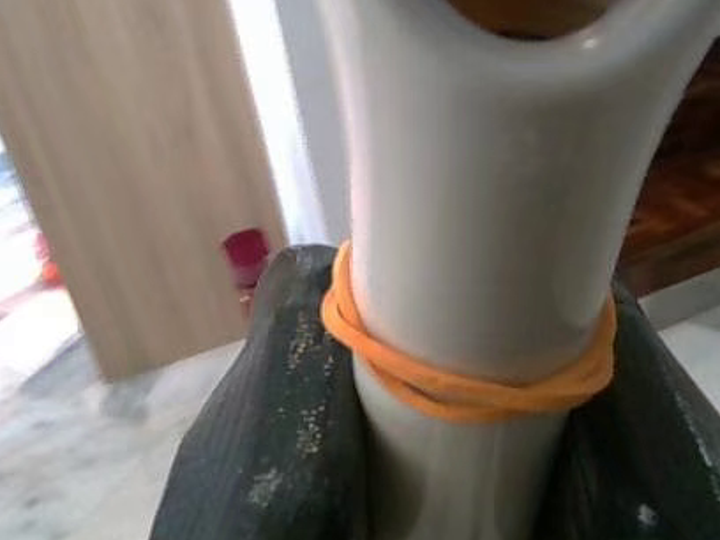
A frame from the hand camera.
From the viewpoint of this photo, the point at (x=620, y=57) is 5.6 cm away.
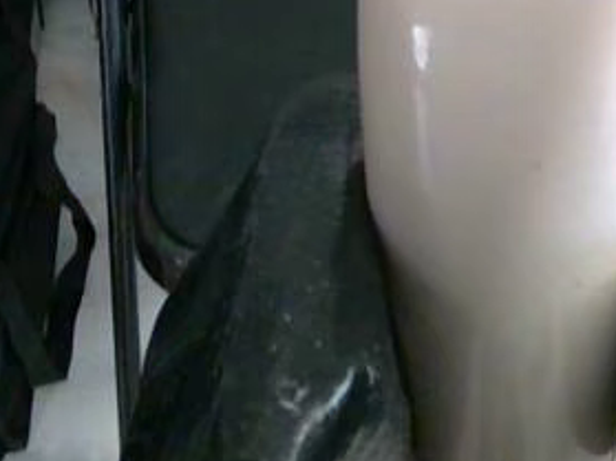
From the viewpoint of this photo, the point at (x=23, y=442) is 87.6 cm away.
